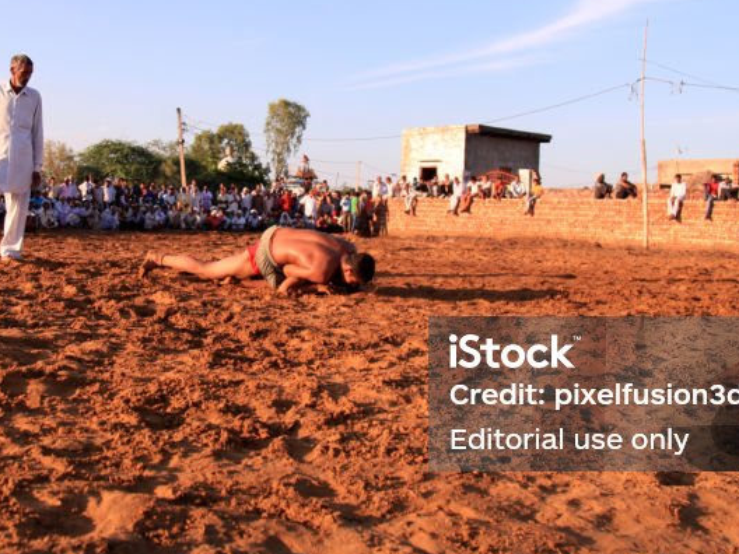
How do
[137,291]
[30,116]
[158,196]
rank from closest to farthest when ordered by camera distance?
[137,291], [30,116], [158,196]

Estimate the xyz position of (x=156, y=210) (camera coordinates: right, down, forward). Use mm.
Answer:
(-5317, -1653, 20171)

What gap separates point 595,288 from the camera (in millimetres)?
7208

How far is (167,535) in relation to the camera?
2.27 m

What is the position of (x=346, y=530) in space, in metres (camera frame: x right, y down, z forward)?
(-0.07, 0.73, 2.44)

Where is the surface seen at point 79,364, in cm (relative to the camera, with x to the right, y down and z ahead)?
(-137, 41, 382)

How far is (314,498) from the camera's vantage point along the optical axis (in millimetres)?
2647

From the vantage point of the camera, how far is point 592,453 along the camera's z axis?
133 inches

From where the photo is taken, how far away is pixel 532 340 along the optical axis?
5.02 m

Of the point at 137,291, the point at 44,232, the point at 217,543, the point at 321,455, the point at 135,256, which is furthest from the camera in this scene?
the point at 44,232

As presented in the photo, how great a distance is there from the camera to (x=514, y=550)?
243cm

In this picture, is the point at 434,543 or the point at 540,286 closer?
the point at 434,543

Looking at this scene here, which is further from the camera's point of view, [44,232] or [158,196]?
[158,196]

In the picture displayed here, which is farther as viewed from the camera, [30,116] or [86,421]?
[30,116]

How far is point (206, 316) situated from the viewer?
5.00 metres

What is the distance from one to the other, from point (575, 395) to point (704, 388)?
2.45 feet

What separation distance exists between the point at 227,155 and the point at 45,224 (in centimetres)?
3699

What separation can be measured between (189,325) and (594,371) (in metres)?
2.21

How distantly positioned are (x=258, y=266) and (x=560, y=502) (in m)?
3.57

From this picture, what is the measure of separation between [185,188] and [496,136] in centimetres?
1498

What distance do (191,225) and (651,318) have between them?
54.6 feet

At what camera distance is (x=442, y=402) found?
3828mm

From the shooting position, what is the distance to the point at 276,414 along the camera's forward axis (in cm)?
344
